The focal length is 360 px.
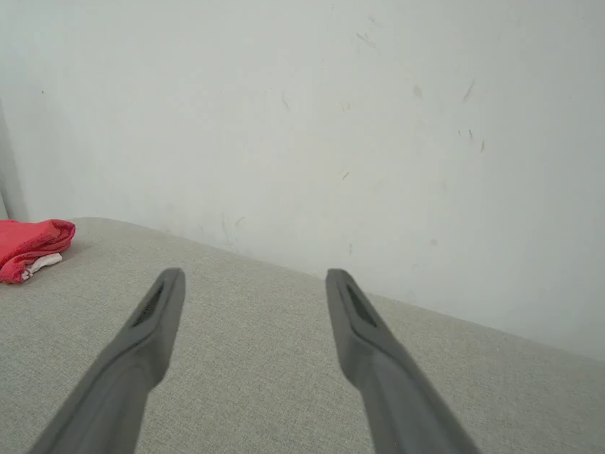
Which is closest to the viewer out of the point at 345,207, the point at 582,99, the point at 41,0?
the point at 582,99

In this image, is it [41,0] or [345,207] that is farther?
[41,0]

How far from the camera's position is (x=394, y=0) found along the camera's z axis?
48.9 centimetres

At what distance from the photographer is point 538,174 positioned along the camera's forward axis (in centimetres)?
50.2

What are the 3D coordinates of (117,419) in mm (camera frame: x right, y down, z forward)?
(-35, 37, 63)

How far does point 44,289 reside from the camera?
1.277 ft

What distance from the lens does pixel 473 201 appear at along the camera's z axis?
0.542m

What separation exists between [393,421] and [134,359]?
0.177ft

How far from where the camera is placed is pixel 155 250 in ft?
1.711

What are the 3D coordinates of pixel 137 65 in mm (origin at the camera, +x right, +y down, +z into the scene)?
(-323, -317, 671)

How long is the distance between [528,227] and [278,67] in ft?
1.426

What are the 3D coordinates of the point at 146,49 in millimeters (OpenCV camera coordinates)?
(-297, -338, 653)

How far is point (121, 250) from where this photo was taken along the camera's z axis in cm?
51.1

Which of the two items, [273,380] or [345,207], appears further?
[345,207]

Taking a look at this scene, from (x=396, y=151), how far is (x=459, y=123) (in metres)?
0.089

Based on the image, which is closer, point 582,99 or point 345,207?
point 582,99

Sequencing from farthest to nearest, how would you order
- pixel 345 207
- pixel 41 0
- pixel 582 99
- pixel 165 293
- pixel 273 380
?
1. pixel 41 0
2. pixel 345 207
3. pixel 582 99
4. pixel 273 380
5. pixel 165 293

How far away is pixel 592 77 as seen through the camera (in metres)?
0.448

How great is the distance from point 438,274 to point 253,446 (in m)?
0.436

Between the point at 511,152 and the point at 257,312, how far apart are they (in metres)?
0.391

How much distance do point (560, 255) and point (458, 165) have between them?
18.3cm

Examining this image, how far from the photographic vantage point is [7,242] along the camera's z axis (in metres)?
0.413

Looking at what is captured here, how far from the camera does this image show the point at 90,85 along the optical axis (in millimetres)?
733
